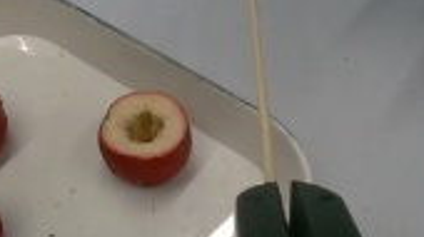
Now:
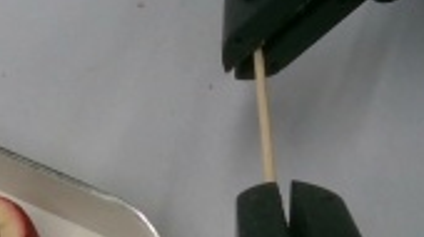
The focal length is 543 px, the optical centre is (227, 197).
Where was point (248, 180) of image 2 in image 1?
[371, 137]
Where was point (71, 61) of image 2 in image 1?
[224, 16]
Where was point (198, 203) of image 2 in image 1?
[325, 146]
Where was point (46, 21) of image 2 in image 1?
out of view
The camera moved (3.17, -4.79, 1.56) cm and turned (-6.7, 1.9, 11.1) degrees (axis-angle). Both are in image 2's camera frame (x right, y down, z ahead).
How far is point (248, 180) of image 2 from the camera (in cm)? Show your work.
Same point in image 1: (371, 137)
Lens distortion: small
With the camera's turn undone = (371, 137) rotated by (6.7, -1.9, -11.1) degrees = (334, 47)
Parallax in y = 47 - 180 = -133 px
Pixels from centre = 47 - 197 = -150 px
Depth = (focal length * move down - pixels from centre * move ahead) / parallax = (543 * (-4.79) - (-150) * 1.56) / (-133) = (-2600.97 - (-234)) / (-133) = -2366.97 / (-133) = 17.8 cm
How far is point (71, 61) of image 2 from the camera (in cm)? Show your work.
Same point in image 1: (224, 16)
Lens distortion: small
With the camera's turn undone = (224, 16) rotated by (6.7, -1.9, -11.1) degrees = (163, -52)
Parallax in y = -52 - 61 = -113 px
Pixels from centre = -52 - 197 = -249 px
Depth = (focal length * move down - pixels from centre * move ahead) / parallax = (543 * (-4.79) - (-249) * 1.56) / (-113) = (-2600.97 - (-388.44)) / (-113) = -2212.53 / (-113) = 19.6 cm
